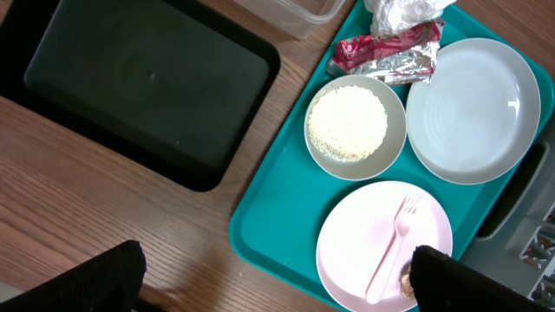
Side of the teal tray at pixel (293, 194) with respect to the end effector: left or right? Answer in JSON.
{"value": "right"}
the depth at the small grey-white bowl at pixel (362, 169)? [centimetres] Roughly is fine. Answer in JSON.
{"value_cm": 35}
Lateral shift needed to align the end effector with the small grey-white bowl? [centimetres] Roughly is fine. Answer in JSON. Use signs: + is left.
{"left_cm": -11}
